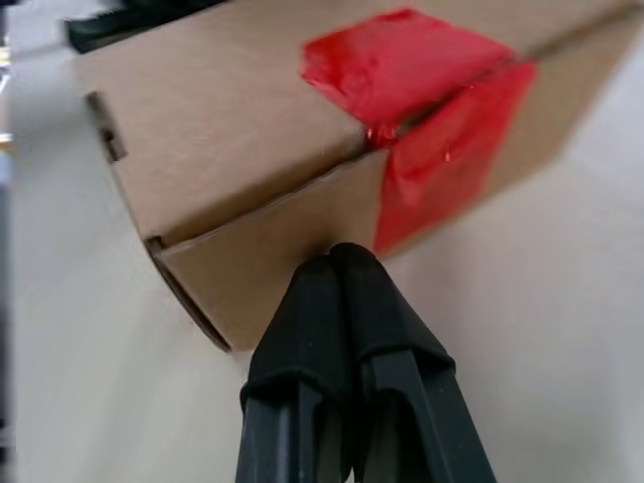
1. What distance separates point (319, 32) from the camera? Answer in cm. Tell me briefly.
Depth: 10.1 cm.
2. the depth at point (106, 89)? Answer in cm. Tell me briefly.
9.8 cm or so.
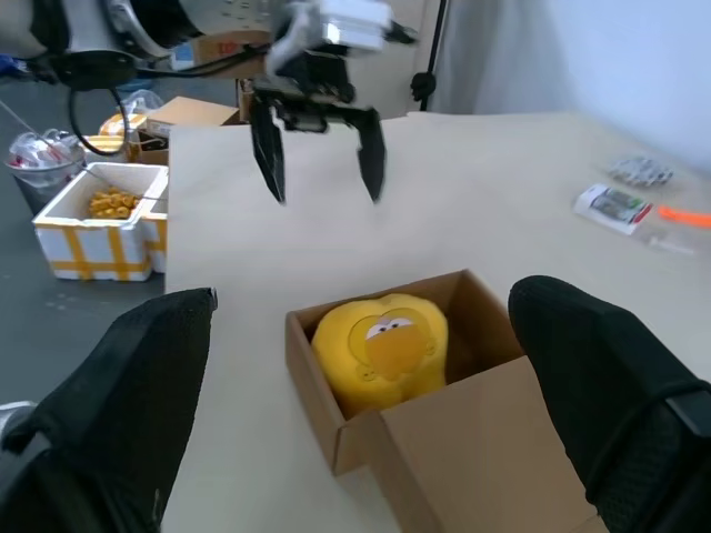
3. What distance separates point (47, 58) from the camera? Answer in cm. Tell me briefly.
Depth: 30.6 cm.
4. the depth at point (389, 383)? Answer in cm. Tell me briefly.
26.3 cm or so.
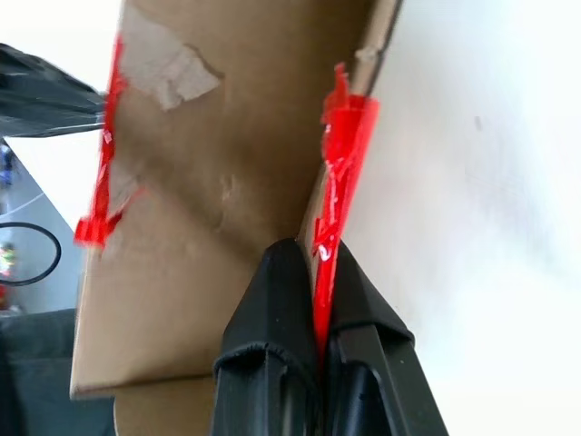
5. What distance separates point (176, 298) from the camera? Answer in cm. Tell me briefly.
Depth: 10.9 cm.
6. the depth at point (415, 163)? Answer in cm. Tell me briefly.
14.0 cm or so.
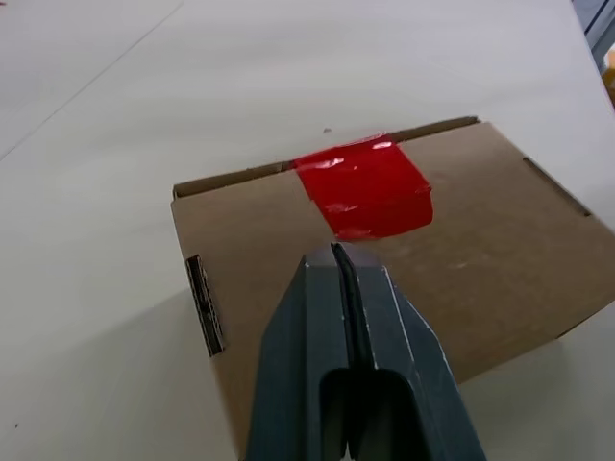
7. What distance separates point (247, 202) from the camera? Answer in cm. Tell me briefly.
Depth: 13.0 cm.
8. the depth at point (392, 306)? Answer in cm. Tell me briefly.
6.6 cm or so.
